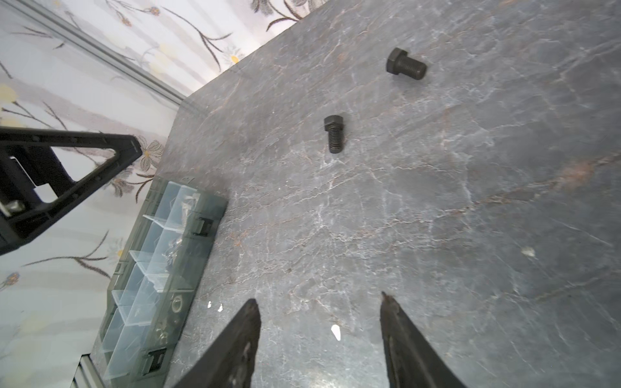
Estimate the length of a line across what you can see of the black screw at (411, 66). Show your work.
True span ≈ 4.2 cm
Endpoints: (387, 58), (425, 71)
Span in the image = √((425 − 387)² + (71 − 58)²) = 40 px
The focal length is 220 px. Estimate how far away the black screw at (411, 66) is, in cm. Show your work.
Depth = focal length × true span ÷ span in the image = 220 × 4.2 ÷ 40 = 23.1 cm
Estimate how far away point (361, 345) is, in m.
0.191
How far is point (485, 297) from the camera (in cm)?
15.4
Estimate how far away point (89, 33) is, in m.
0.582
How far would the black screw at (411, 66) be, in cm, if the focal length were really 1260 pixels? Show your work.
Depth = focal length × true span ÷ span in the image = 1260 × 4.2 ÷ 40 = 132.3 cm
